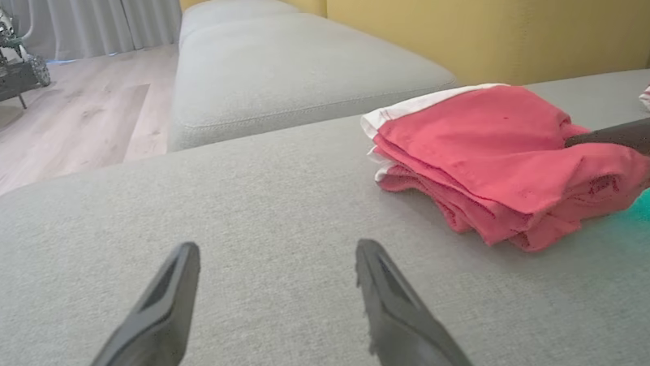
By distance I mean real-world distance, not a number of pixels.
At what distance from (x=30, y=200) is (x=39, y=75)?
2690 millimetres

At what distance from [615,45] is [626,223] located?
0.609m

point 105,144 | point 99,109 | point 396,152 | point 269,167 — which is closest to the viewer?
point 396,152

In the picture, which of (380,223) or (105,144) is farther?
(105,144)

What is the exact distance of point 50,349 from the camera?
224 mm

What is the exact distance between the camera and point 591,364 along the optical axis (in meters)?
0.217

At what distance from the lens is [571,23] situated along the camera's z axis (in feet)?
2.336

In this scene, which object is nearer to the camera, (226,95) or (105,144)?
(226,95)

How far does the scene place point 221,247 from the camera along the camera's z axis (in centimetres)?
29.3

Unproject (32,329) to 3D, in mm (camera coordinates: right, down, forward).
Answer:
(-193, 98, 236)

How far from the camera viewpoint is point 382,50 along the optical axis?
3.001ft

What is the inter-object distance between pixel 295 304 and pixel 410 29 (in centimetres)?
91.7

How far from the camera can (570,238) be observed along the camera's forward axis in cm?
28.7

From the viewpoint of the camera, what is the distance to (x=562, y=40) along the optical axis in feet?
2.373

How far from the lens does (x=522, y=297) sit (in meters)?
0.249

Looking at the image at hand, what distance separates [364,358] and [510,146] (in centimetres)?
18.6

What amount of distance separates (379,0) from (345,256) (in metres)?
1.065

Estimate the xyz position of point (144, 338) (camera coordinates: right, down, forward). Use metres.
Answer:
(-0.033, 0.029, 0.070)

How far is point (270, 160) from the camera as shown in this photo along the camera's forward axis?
414 mm

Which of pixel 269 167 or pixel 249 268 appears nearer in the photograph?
pixel 249 268

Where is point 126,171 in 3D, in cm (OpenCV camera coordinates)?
(-22.9, -1.3, 43.6)

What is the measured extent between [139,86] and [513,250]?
238.3cm

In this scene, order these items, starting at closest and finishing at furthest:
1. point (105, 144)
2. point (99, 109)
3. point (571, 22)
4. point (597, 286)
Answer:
point (597, 286) → point (571, 22) → point (105, 144) → point (99, 109)
